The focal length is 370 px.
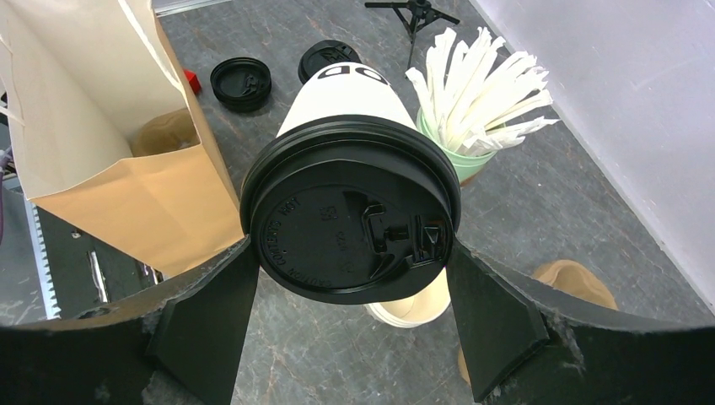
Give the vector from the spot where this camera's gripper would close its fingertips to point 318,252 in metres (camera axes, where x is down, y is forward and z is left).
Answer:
(0.002, -0.008, 0.013)

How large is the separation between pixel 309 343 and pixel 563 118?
1.947ft

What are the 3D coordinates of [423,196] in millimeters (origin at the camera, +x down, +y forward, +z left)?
(-3, 128, -24)

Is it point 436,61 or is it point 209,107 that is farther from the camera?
point 209,107

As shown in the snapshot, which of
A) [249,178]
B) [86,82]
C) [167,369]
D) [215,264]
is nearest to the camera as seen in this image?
[167,369]

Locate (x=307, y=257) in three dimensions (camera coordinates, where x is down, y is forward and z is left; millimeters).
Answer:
(21, 142, 19)

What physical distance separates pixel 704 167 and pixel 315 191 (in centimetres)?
64.5

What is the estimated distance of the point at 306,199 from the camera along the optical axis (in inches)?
5.01

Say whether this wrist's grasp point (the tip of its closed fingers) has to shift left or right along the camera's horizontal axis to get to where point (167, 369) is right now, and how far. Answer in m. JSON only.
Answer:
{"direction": "left", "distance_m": 0.038}

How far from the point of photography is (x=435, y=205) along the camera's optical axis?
5.12 inches

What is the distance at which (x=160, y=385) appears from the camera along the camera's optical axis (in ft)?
0.240

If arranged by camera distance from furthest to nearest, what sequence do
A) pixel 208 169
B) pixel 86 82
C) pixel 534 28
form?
pixel 534 28 → pixel 86 82 → pixel 208 169

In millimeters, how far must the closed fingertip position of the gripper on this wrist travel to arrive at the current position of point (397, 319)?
240

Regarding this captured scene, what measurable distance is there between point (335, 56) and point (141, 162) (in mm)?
324

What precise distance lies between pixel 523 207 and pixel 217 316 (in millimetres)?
569

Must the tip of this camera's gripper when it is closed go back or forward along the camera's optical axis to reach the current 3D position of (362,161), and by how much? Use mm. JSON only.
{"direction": "back", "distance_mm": 30}

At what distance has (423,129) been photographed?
43.9cm

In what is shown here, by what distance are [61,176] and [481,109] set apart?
0.411 meters

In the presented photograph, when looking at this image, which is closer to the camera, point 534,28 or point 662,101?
point 662,101

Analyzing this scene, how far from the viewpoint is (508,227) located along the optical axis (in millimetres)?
564

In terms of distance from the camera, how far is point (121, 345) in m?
0.061

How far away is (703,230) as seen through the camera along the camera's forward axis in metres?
0.545

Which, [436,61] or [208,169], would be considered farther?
[436,61]

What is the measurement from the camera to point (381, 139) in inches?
4.92

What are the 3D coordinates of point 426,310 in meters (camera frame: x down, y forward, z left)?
(0.105, 0.361, -0.070)

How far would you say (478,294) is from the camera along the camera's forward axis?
108 millimetres
